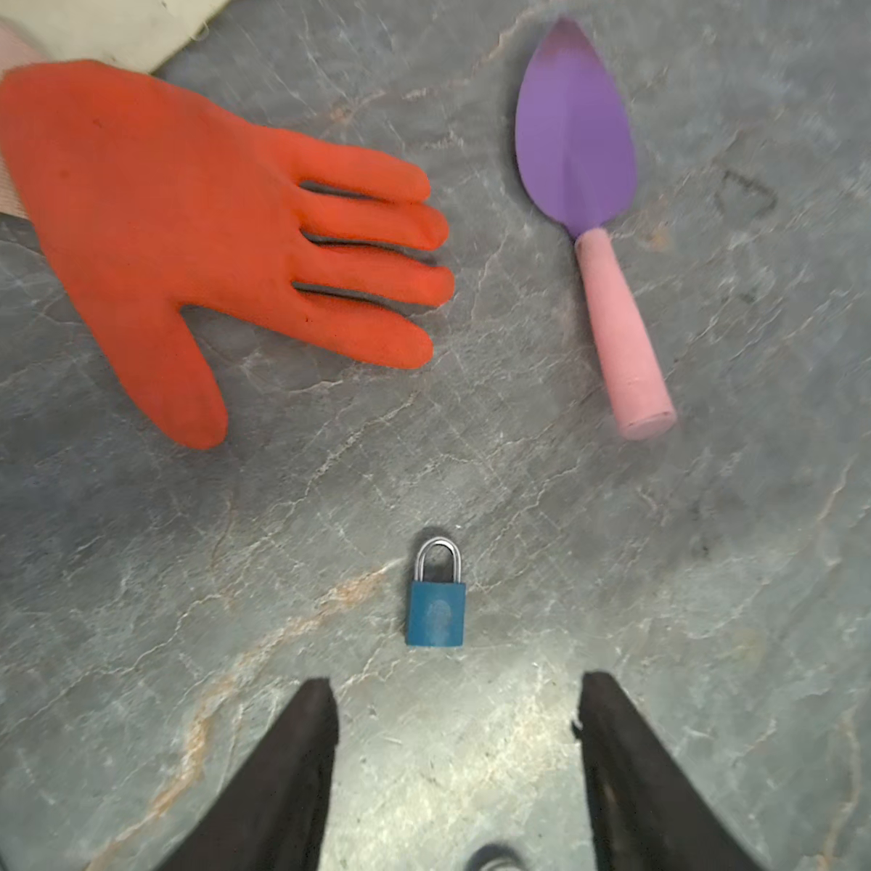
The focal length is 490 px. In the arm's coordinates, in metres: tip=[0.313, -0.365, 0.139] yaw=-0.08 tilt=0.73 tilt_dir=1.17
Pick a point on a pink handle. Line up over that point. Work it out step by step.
Pink handle: at (622, 337)
Going straight down, the gripper lands at: (369, 621)
Error right in the image ≈ 0.110 m
Error up in the image ≈ 0.117 m
Image right, in the arm's axes = (cos(yaw), sin(yaw)) = (cos(-0.08), sin(-0.08)) = (0.997, -0.080)
Image up, in the arm's axes = (-sin(yaw), cos(yaw)) = (0.080, 0.997)
Move = error right * image right + error up * image up = 0.110 * (0.997, -0.080) + 0.117 * (0.080, 0.997) = (0.119, 0.108) m
Goal = tip + move = (0.313, -0.365) + (0.119, 0.108) = (0.432, -0.257) m
Distance to move = sqrt(0.119^2 + 0.108^2) = 0.161 m
Lined up already (within 0.02 m)? 0.161 >= 0.02, so no
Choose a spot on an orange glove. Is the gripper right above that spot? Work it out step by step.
Orange glove: at (197, 226)
Going straight down, the gripper lands at: (369, 621)
Error right in the image ≈ -0.075 m
Error up in the image ≈ 0.145 m
Image right, in the arm's axes = (cos(yaw), sin(yaw)) = (cos(-0.08), sin(-0.08)) = (0.997, -0.080)
Image up, in the arm's axes = (-sin(yaw), cos(yaw)) = (0.080, 0.997)
Move = error right * image right + error up * image up = -0.075 * (0.997, -0.080) + 0.145 * (0.080, 0.997) = (-0.063, 0.151) m
Goal = tip + move = (0.313, -0.365) + (-0.063, 0.151) = (0.250, -0.214) m
Distance to move = sqrt((-0.063)^2 + 0.151^2) = 0.164 m
Lined up (within 0.02 m)? 0.164 >= 0.02, so no
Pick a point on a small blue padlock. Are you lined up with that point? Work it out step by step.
Small blue padlock: at (436, 603)
Going straight down, the gripper lands at: (369, 621)
Error right in the image ≈ 0.027 m
Error up in the image ≈ 0.007 m
Image right, in the arm's axes = (cos(yaw), sin(yaw)) = (cos(-0.08), sin(-0.08)) = (0.997, -0.080)
Image up, in the arm's axes = (-sin(yaw), cos(yaw)) = (0.080, 0.997)
Move = error right * image right + error up * image up = 0.027 * (0.997, -0.080) + 0.007 * (0.080, 0.997) = (0.027, 0.005) m
Goal = tip + move = (0.313, -0.365) + (0.027, 0.005) = (0.340, -0.360) m
Distance to move = sqrt(0.027^2 + 0.005^2) = 0.027 m
Lined up (within 0.02 m)? 0.027 >= 0.02, so no
